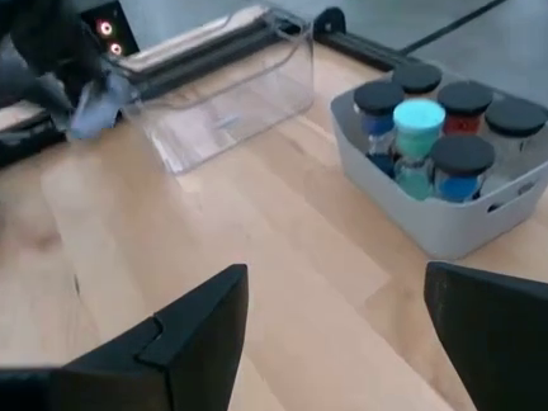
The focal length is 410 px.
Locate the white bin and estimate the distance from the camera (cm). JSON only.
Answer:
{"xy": [438, 230], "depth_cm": 33.1}

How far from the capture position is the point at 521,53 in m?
2.091

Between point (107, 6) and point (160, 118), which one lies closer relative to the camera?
point (160, 118)

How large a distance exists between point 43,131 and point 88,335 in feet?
1.190

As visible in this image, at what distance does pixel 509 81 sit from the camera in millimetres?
1949

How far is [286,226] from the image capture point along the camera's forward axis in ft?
1.397

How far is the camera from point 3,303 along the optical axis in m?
0.427

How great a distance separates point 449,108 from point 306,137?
207 millimetres

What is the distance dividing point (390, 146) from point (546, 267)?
0.177m

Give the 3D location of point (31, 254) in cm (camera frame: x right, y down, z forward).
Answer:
(-26.5, 5.4, 47.1)

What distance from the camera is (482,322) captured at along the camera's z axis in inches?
3.01

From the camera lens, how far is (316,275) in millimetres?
376

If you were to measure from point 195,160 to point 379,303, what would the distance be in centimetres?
29.6

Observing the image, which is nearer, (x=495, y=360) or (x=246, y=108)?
(x=495, y=360)

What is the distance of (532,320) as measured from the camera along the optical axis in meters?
0.064

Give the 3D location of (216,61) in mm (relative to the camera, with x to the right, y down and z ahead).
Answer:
(-95, -240, 704)

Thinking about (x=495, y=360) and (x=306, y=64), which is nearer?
(x=495, y=360)

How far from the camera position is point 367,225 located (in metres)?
0.406
